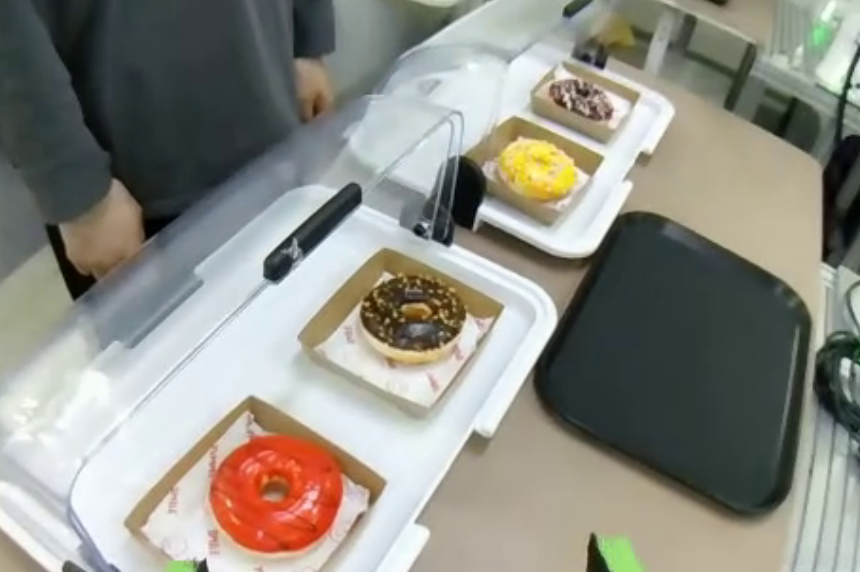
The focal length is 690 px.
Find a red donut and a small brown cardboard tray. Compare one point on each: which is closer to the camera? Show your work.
Red donut: at (279, 489), depth ≈ 49.7 cm
Small brown cardboard tray: at (527, 207), depth ≈ 72.8 cm
Comparison: 49.7 < 72.8
Closer: red donut
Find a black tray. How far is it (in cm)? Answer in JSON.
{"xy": [675, 358], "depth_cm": 62.8}
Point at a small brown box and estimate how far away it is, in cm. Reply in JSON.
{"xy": [544, 107], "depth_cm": 86.0}
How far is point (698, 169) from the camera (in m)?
0.851
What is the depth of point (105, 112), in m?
0.657
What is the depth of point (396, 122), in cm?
52.0
